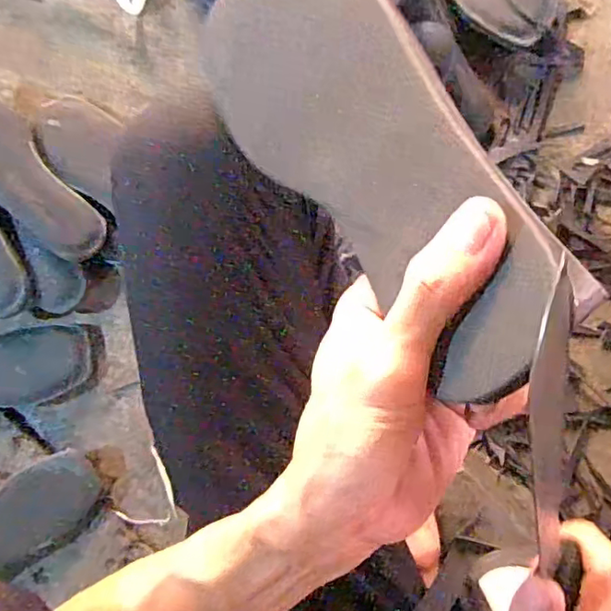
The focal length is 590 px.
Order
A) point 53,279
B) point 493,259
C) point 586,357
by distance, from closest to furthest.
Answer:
point 493,259, point 586,357, point 53,279

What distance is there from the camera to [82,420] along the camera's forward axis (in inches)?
27.97

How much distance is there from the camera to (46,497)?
0.691m

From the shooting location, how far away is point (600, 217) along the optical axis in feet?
2.049

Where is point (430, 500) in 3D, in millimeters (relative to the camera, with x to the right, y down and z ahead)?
(54, 84, 242)

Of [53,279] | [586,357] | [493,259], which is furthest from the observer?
[53,279]

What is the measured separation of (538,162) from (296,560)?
21.32 inches

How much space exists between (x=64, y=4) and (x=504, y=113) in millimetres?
524

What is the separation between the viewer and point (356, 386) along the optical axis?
0.210 meters

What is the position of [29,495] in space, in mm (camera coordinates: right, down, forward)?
(-310, 218, 683)

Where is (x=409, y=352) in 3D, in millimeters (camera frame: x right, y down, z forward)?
(36, 17, 202)

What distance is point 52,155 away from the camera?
698 mm

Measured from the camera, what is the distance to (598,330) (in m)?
0.613

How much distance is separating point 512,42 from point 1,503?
74.0 cm

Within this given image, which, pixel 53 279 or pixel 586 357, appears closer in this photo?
pixel 586 357

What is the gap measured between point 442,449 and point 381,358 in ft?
0.224

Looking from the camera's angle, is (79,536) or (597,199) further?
(79,536)

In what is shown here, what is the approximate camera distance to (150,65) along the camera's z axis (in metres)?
0.722

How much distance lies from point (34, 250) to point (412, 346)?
22.95 inches

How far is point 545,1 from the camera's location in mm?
625

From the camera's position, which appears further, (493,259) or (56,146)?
(56,146)

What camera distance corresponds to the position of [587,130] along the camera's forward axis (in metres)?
0.635

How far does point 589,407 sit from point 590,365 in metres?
0.047
